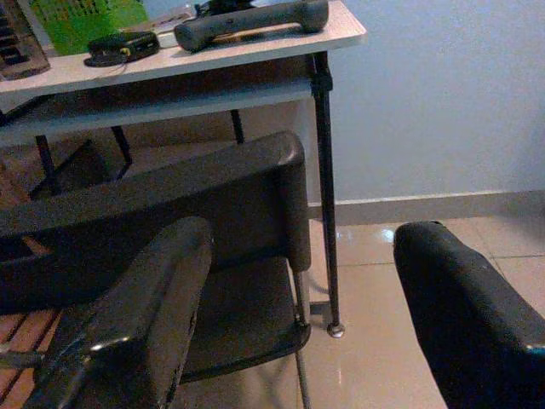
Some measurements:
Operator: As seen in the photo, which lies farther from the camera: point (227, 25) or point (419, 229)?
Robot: point (227, 25)
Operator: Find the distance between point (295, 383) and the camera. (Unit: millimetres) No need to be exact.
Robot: approx. 808 millimeters
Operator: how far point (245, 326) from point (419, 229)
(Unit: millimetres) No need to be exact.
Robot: approx. 407 millimeters
